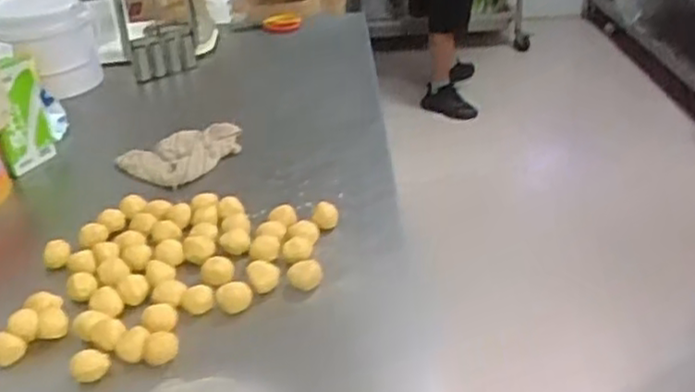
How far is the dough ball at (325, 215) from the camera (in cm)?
111.2
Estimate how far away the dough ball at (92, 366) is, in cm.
87.1
